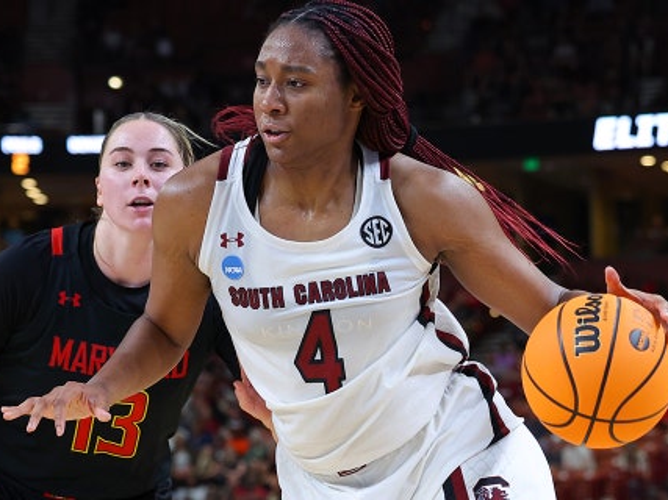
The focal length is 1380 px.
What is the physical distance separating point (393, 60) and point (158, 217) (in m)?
0.68

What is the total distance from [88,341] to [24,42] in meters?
21.2

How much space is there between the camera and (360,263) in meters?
3.18

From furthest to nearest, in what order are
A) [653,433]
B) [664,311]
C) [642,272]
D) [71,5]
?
1. [71,5]
2. [642,272]
3. [653,433]
4. [664,311]

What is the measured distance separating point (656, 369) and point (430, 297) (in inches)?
22.2

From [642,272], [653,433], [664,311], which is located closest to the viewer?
[664,311]

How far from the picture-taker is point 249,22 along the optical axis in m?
24.2

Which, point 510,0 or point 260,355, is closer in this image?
point 260,355

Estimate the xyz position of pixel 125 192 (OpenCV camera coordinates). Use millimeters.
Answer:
(-570, -157, 3775)

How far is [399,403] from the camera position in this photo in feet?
10.7

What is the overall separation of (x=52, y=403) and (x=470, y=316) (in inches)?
638

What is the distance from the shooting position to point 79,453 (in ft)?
12.9

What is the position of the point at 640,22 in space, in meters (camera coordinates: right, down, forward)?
(4.50, -3.34, 20.39)

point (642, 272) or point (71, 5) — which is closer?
point (642, 272)

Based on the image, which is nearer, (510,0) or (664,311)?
(664,311)

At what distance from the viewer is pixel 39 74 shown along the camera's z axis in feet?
77.0

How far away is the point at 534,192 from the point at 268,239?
65.8ft

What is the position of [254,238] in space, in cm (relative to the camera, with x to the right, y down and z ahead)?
(-19, -3, 325)

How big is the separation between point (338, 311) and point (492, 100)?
17268mm

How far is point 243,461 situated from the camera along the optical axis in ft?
47.4

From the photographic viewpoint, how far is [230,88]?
22.1 m

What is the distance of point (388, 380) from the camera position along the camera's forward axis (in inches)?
127

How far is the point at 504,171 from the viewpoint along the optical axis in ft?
70.5
